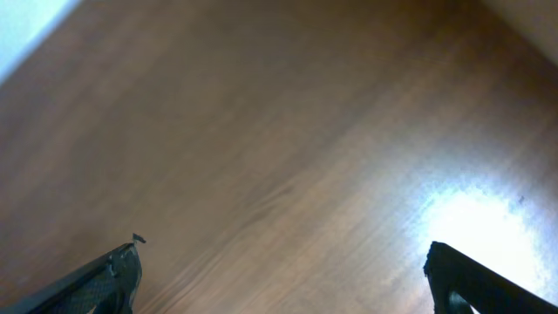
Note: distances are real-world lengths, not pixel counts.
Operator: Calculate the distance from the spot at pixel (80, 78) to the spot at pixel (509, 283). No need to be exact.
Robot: 513 mm.
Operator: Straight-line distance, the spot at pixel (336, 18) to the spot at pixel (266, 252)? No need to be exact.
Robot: 347 mm.
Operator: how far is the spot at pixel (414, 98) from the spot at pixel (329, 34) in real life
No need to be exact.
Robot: 150 mm.
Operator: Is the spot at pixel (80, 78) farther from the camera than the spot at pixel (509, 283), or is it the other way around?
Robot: The spot at pixel (80, 78).
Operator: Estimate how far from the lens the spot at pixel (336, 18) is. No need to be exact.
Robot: 403 mm.
